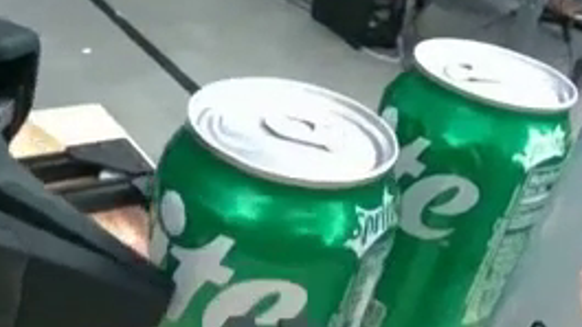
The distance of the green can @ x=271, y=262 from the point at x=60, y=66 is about 2724mm.
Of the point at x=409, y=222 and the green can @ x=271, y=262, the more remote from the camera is the point at x=409, y=222.
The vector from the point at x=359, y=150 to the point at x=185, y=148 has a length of 43mm.
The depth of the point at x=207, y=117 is 178mm.
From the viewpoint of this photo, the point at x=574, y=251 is 157mm away.
